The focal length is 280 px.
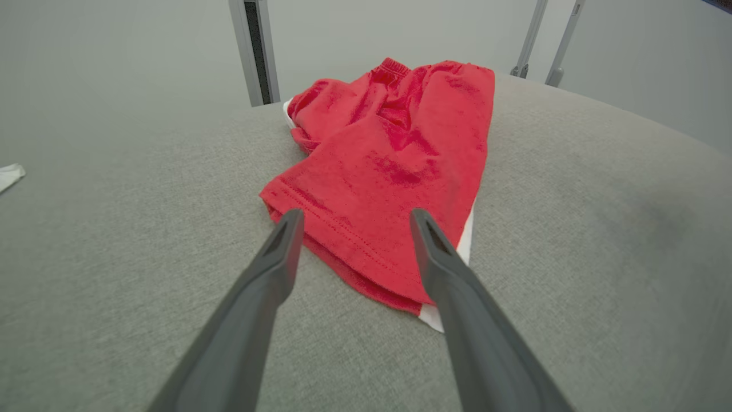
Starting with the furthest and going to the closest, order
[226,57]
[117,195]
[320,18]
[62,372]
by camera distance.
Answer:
1. [320,18]
2. [226,57]
3. [117,195]
4. [62,372]

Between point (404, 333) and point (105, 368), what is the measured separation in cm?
14.4

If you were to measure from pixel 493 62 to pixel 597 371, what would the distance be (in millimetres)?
1122

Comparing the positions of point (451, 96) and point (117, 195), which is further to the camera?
point (451, 96)

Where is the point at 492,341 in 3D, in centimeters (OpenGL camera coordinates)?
(2.6, -2.9, -5.6)

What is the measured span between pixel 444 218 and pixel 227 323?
146 millimetres

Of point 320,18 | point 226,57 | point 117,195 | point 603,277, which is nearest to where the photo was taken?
point 603,277

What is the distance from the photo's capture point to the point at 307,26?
0.63 m

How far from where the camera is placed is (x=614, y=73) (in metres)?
0.84

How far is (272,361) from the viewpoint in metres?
0.13

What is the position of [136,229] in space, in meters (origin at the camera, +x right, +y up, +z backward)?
(-0.154, -0.021, -0.185)

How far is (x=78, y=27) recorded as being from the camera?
0.43 metres

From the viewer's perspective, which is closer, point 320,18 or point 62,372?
point 62,372

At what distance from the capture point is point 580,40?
893 mm

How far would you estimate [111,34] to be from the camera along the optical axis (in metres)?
0.46

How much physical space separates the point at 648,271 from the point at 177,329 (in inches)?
11.69

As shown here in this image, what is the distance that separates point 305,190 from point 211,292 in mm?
79

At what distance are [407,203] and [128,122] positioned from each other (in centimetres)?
63.7

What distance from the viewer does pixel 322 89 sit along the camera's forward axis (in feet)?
0.87

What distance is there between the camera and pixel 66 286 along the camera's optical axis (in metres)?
0.15

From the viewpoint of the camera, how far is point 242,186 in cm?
22.3

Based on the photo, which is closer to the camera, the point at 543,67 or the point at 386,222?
the point at 386,222

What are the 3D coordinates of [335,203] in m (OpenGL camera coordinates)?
(-0.018, -0.003, -0.178)
